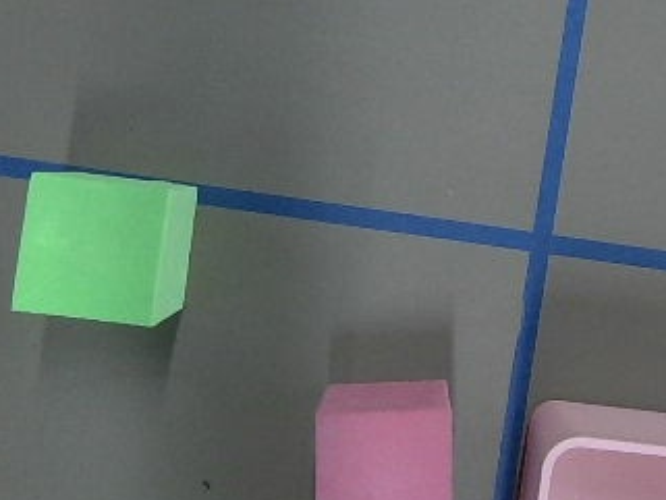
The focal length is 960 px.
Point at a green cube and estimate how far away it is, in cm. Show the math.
Position in the image: (104, 250)
Endpoints: (96, 318), (113, 178)
Size in the image = √((113 − 96)² + (318 − 178)²) = 141 px
True size ≈ 6.1 cm
Depth = focal length × true size / size in the image = 960 × 6.1 / 141 = 41.5 cm
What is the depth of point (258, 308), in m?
0.477
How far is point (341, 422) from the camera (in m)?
0.419
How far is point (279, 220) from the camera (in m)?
0.478
